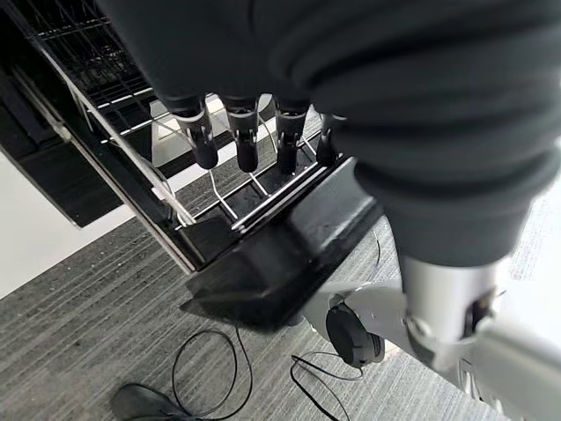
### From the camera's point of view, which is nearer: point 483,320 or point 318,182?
point 483,320

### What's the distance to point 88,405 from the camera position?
52.4 cm

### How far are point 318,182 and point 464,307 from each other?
9.5 cm

